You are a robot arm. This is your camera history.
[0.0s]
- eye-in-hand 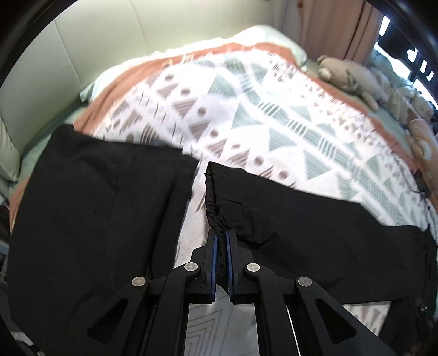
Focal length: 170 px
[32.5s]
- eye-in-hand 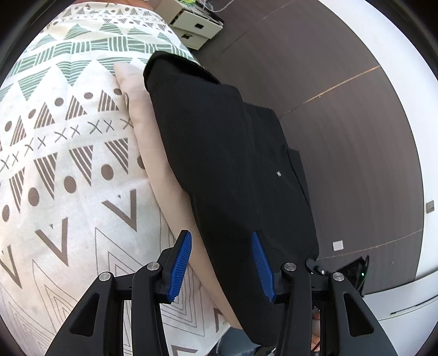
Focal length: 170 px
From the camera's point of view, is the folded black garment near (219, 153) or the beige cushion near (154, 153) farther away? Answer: The beige cushion
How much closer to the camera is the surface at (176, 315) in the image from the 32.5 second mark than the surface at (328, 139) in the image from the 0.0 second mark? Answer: 0.178 m
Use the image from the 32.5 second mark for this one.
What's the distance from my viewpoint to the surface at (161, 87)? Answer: 0.129 m
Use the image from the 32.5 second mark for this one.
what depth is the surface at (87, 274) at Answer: 0.096 m
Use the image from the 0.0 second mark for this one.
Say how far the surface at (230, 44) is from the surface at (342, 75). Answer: 0.561 m
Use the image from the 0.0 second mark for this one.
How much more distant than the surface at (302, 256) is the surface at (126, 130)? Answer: 0.086 m
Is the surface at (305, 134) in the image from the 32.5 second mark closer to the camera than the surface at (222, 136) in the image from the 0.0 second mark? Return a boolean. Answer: False
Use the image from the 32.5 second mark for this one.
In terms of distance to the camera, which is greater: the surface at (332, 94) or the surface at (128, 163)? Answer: The surface at (332, 94)
